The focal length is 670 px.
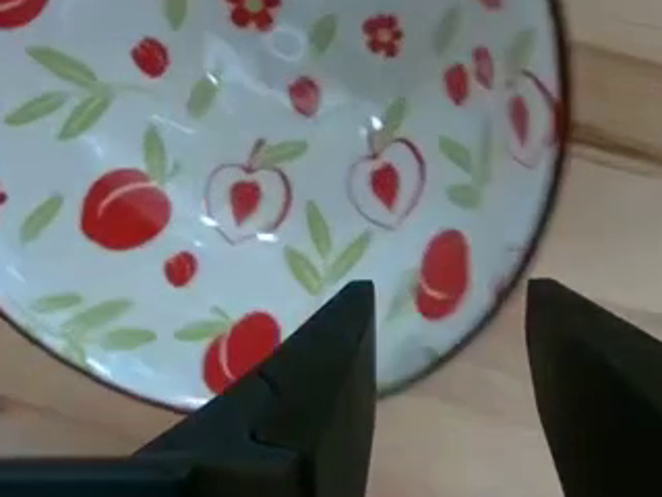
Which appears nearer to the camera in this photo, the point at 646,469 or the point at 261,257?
the point at 646,469

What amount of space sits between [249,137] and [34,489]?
0.140m

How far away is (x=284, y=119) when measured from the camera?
166 millimetres

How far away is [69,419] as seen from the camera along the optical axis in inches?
9.19

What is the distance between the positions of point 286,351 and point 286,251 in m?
0.095

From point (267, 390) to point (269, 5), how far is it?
11.1 centimetres

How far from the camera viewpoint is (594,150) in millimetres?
151

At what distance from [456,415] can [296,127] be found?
9.3 cm

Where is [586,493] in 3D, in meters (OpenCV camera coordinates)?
(0.032, 0.030, 0.083)

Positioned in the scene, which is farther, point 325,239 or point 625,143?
point 325,239

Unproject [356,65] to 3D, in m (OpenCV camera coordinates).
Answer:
(0.006, -0.043, 0.156)

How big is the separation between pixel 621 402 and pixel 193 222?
12.6cm

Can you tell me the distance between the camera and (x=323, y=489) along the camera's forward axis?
6.4cm

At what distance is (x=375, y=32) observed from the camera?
151 millimetres

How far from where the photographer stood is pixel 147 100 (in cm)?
16.9

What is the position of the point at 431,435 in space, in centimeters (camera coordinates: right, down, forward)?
(3.0, 5.4, 19.8)

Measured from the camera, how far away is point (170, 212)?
0.176 m

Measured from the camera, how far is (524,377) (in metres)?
0.181

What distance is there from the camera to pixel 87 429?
233 millimetres

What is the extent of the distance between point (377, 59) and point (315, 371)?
0.322ft

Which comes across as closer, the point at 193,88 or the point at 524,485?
the point at 193,88

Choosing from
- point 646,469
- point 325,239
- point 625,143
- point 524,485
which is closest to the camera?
point 646,469

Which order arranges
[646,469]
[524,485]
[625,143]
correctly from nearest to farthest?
[646,469] < [625,143] < [524,485]
